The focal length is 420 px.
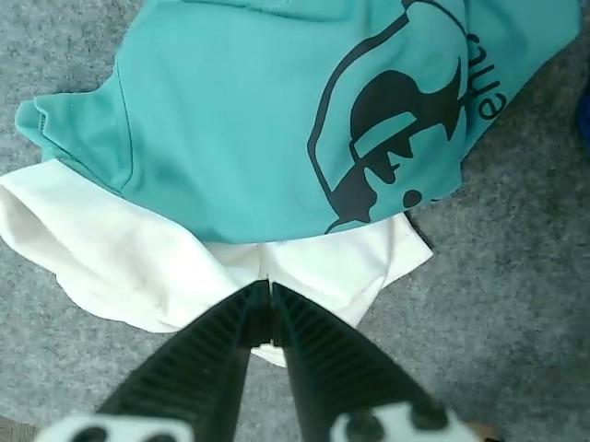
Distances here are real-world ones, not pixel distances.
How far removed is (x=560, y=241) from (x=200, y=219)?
0.191 metres

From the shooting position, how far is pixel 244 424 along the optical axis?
266 millimetres

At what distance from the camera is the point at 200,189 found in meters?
0.196

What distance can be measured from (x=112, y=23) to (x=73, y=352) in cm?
19.8

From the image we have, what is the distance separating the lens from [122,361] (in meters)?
0.264

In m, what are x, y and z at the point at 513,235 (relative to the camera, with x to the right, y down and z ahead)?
(0.120, 0.007, 0.227)

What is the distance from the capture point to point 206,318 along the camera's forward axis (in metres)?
0.111

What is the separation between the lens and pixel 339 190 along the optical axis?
0.198 m

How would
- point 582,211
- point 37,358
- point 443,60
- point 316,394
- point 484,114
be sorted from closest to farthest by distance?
1. point 316,394
2. point 443,60
3. point 484,114
4. point 582,211
5. point 37,358

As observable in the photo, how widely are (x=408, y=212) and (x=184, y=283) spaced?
12.4 cm

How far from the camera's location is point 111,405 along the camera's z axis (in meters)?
0.081

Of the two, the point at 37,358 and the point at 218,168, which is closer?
the point at 218,168

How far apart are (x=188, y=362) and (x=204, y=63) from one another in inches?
5.36

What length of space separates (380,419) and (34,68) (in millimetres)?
252

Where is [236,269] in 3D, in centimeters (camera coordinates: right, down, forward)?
(-2.9, 2.4, 21.4)

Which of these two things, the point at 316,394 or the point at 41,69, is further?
the point at 41,69

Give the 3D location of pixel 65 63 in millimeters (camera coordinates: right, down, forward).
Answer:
(-124, -87, 228)

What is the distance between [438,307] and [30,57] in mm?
267

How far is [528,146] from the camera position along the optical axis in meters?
0.217

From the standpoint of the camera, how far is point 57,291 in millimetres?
257

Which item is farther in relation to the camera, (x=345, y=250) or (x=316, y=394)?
(x=345, y=250)

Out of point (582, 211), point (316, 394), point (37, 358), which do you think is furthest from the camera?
point (37, 358)

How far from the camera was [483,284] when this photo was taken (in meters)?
0.234
